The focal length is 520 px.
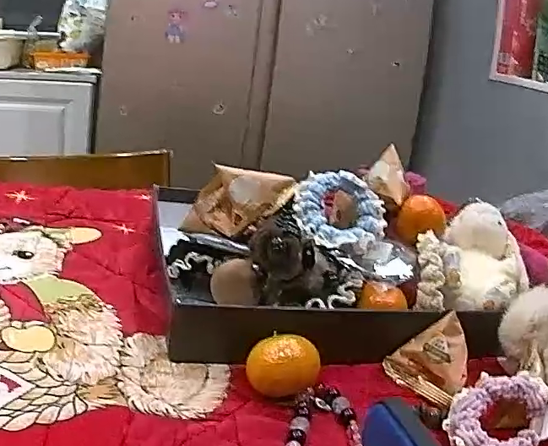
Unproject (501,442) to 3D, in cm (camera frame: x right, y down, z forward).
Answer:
(13.3, 11.6, 25.1)

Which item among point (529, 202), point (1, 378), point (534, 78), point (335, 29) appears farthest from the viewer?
point (335, 29)

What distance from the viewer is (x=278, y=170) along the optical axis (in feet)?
4.683

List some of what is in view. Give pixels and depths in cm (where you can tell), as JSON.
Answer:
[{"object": "bead bracelet", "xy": [319, 443]}, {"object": "orange", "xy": [283, 364], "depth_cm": 26.8}, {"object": "dark tray", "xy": [209, 337], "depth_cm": 28.9}]

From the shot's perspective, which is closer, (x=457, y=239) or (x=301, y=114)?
(x=457, y=239)

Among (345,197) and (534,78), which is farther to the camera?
(534,78)

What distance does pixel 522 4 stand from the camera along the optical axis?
43.99 inches

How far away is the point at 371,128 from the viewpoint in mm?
1454

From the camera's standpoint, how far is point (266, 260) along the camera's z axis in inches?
12.36

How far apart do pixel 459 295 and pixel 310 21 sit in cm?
110.6

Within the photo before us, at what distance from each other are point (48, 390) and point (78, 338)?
54 mm

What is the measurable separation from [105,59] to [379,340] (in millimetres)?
1121

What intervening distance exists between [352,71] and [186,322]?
1.229 m

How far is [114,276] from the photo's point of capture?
1.215ft

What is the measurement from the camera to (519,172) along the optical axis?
1163 millimetres

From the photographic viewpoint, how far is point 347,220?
1.224 feet

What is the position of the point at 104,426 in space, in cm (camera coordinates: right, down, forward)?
(-7.8, 9.8, 22.5)

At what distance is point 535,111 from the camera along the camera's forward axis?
110.1 cm
